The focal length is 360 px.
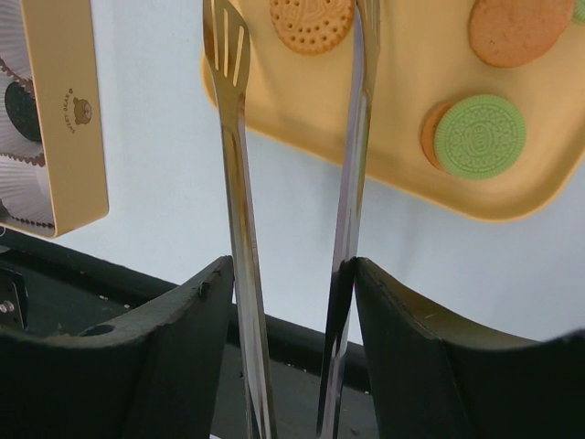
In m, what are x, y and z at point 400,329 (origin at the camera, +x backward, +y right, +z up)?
(-0.085, 0.025, -0.026)

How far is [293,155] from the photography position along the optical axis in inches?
9.37

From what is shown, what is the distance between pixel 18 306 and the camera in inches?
14.94

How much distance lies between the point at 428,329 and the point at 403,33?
0.574ft

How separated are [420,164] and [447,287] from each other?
0.280 ft

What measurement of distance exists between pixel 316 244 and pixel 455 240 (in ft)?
0.300

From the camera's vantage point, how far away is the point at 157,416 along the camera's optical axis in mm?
71

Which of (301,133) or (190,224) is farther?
(190,224)

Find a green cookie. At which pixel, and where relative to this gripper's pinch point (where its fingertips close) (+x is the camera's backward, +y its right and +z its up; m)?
(480, 137), offset (-0.035, 0.097, 0.061)

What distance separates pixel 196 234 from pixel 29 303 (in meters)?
0.244

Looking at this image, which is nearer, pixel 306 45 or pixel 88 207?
pixel 306 45

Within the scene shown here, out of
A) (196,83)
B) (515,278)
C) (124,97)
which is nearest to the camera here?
(515,278)

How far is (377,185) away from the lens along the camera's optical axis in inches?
8.96

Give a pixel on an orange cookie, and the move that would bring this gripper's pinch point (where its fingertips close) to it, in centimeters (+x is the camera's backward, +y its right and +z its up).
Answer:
(311, 24), offset (-5.1, 0.9, 12.9)

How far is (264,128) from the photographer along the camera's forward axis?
229 millimetres

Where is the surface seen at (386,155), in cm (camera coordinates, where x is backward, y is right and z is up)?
(-21.7, 5.4, 4.1)

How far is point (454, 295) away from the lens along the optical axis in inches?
9.29

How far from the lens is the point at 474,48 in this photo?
18.1 centimetres

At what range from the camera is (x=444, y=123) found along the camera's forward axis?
0.187 meters
